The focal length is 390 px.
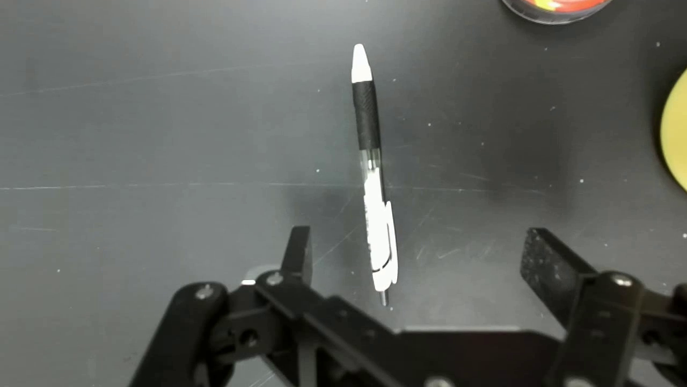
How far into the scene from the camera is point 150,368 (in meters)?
0.081

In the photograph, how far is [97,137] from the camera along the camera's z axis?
238 millimetres

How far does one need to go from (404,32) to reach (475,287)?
141mm

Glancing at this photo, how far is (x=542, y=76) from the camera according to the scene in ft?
0.647

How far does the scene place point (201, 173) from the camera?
0.758 ft

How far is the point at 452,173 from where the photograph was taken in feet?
0.688

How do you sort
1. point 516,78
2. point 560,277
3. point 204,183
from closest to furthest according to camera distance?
point 560,277 → point 516,78 → point 204,183

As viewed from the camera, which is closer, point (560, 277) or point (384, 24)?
point (560, 277)

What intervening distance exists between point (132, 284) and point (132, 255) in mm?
19

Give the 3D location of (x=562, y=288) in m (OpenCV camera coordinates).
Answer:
(0.073, 0.031, 0.132)

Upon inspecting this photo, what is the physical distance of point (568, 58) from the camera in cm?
19.5

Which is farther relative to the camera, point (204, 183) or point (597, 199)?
point (204, 183)

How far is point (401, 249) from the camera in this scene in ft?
0.719

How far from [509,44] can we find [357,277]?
5.75 inches

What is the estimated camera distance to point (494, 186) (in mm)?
207

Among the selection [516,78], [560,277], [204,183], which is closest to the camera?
[560,277]

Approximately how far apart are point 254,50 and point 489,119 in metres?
0.131

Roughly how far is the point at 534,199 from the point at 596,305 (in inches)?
4.67

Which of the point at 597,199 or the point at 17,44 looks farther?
the point at 17,44

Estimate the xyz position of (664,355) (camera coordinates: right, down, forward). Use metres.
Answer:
(0.092, 0.046, 0.114)

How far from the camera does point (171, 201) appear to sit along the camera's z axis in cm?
23.6

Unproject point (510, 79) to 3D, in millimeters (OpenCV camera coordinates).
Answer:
(84, -59, 200)

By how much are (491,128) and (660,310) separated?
115mm
